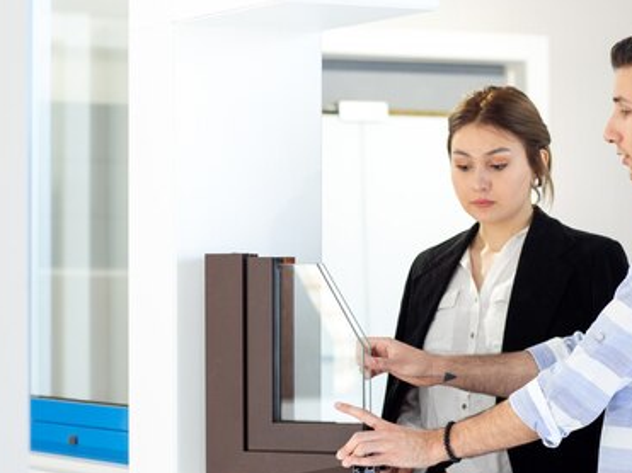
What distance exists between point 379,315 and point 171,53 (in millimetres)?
2256

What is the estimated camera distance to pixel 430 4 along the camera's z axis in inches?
83.2

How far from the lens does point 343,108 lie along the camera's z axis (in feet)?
14.6

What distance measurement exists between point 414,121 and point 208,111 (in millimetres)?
2387

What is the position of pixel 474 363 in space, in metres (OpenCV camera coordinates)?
(0.26, 0.20, 2.35)

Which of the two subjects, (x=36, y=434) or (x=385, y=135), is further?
(x=385, y=135)

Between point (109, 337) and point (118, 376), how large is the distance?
0.11m

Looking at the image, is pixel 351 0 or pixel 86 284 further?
pixel 86 284

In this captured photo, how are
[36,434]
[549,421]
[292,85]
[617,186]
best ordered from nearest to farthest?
[549,421]
[292,85]
[36,434]
[617,186]

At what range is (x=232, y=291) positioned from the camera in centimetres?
215

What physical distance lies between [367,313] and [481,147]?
6.20 ft

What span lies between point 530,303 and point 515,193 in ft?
0.68

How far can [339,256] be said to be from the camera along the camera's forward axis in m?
4.38

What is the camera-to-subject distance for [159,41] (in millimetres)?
2238

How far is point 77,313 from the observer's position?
317 cm

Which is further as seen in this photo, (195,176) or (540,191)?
(540,191)

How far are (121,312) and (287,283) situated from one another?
1013 mm

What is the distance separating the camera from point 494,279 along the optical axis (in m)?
2.50

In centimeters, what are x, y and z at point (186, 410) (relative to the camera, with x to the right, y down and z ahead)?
(-20, 26, 221)

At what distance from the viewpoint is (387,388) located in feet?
8.28

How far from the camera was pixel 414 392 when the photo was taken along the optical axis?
2.52m

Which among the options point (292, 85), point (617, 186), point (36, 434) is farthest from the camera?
point (617, 186)

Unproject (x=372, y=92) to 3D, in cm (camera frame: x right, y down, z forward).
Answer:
(18, -45, 460)
